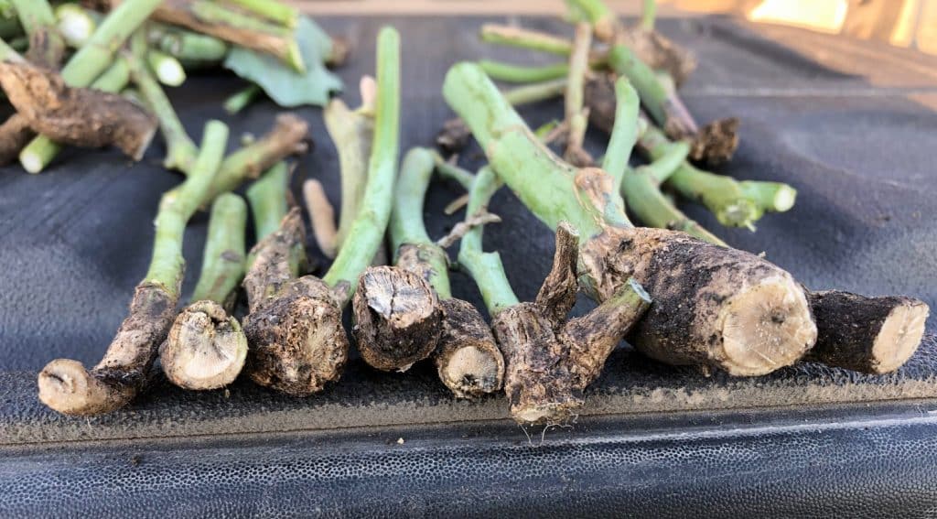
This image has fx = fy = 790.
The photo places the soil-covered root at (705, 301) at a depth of 21.1 cm.
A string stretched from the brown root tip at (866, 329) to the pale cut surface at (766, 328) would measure 3.1 cm.
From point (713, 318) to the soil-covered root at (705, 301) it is 0.5 cm.
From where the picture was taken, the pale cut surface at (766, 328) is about 20.7 cm away.
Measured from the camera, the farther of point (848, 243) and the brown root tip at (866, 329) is point (848, 243).
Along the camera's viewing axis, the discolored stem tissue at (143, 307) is 24.6 cm out.
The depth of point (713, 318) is 20.8 cm.
